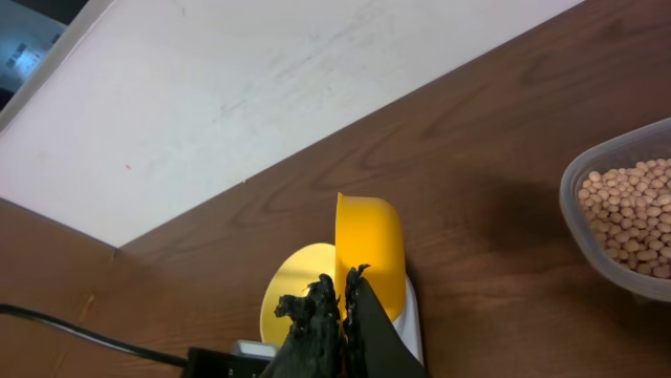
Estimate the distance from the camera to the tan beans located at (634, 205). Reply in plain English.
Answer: 23.4 cm from the camera.
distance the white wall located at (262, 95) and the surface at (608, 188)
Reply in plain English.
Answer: Roughly 46.4 cm.
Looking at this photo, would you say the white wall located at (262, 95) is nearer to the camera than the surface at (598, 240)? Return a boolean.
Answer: false
